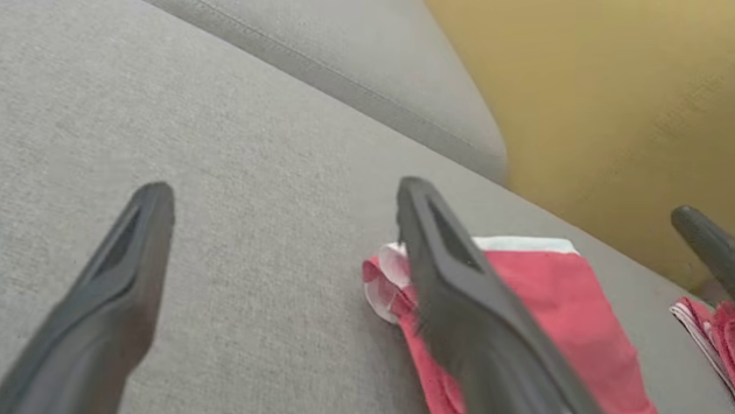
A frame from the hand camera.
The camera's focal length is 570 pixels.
Measured from the camera, pixel (481, 288) is 0.082m away.
Pixel (622, 234) lies at a distance from pixel (198, 128) of about 0.660m.
Seen from the camera, pixel (268, 290) lies at a depth of 0.265m.
A string stretched from pixel (481, 288) to pixel (39, 244) would measure 0.189m.
By my estimate, pixel (560, 286) is 0.330m from the camera.
The distance from the camera to pixel (622, 234) comes out to 0.813m.
Ranking pixel (39, 244) and pixel (195, 53) by depth, the farther comes out as pixel (195, 53).
